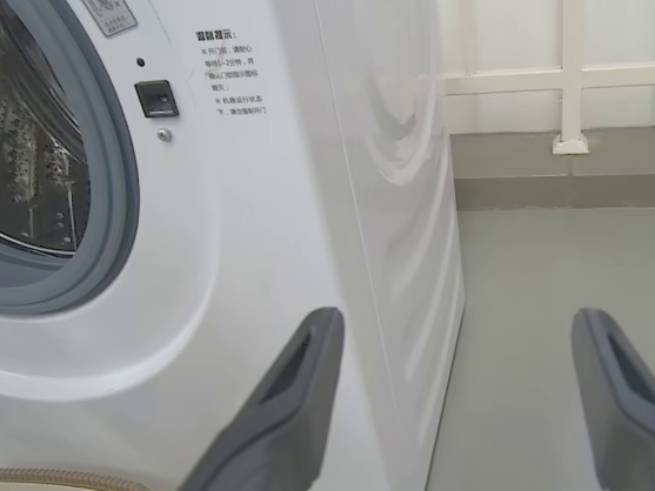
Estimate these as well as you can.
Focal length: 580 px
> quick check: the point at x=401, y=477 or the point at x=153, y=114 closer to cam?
The point at x=153, y=114.
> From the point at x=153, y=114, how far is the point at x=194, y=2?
Approximately 8.7 cm.
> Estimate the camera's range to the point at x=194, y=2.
Approximately 30.9 cm.
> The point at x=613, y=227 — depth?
Approximately 94.0 cm.
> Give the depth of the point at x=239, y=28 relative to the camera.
Approximately 30.9 cm.
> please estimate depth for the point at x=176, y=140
Approximately 38.0 cm.
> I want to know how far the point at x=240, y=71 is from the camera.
Approximately 32.2 cm.
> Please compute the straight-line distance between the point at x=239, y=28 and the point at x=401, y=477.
Approximately 39.6 cm.
